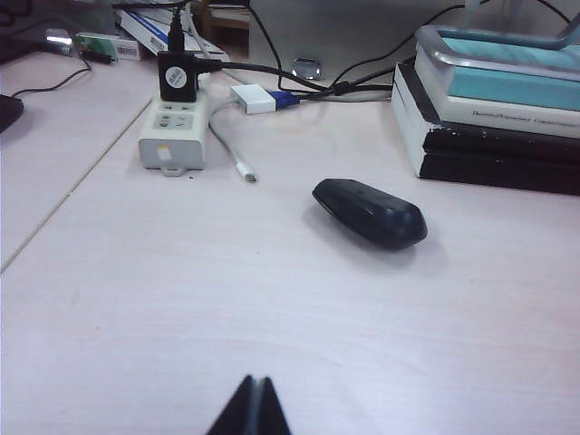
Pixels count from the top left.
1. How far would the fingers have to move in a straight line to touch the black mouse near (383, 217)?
Around 22.3 centimetres
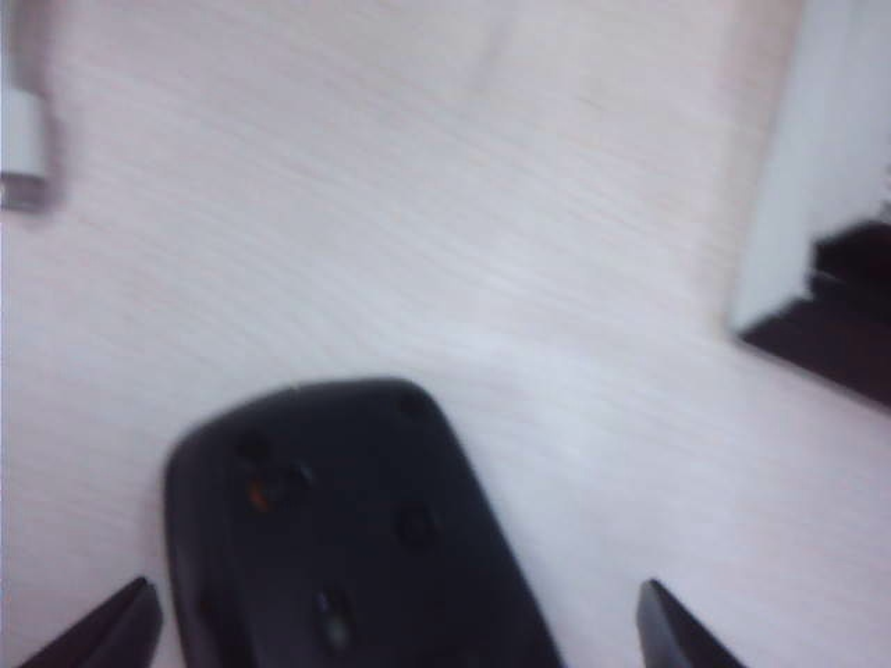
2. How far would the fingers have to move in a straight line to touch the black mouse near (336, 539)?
Around 1.8 centimetres
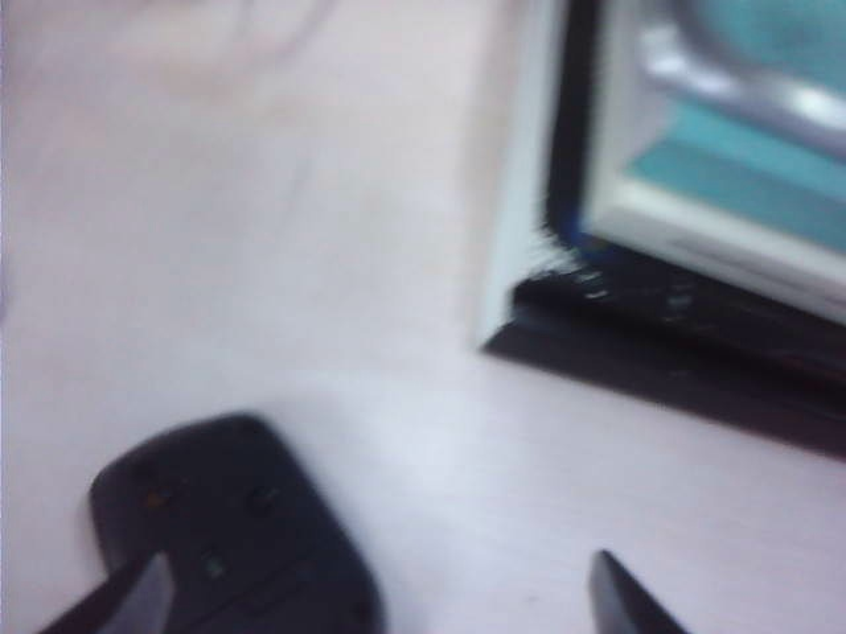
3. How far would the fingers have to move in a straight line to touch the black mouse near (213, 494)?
Around 9.2 centimetres
